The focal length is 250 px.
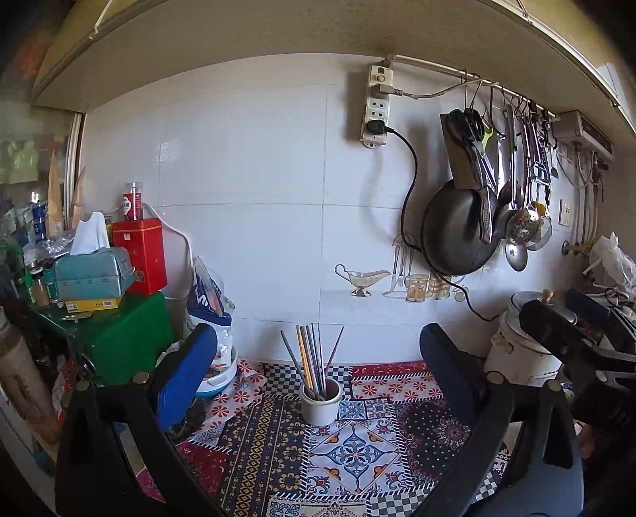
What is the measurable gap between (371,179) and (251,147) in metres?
0.283

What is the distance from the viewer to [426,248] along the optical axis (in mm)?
512

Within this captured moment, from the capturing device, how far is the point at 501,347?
0.456m

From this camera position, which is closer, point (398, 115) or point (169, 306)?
point (398, 115)

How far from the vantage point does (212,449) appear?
1.152 ft

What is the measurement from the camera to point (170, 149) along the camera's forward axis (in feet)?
1.664

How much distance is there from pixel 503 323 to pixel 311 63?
0.819m

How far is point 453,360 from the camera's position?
0.256ft

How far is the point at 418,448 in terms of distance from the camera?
37.1cm

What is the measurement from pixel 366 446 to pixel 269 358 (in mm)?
361

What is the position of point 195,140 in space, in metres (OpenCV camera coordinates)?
(-0.304, -0.285, 0.503)

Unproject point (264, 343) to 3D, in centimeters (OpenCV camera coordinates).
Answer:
(-14.8, 23.9, 62.5)

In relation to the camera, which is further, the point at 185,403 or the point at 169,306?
the point at 169,306

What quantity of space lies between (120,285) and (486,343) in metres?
1.018

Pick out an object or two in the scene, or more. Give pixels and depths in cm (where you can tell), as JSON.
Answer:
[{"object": "green box", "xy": [123, 334], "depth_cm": 38.0}, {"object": "tissue box", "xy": [94, 273]}, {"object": "white cup", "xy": [320, 405], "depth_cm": 42.9}, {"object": "tiled wall", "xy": [247, 199], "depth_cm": 53.7}, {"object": "red tin", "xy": [140, 255], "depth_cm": 48.4}, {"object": "patterned cloth", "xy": [350, 457], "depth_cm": 36.6}]

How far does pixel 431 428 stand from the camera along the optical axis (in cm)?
41.8

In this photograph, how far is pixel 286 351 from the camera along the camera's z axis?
62.9cm
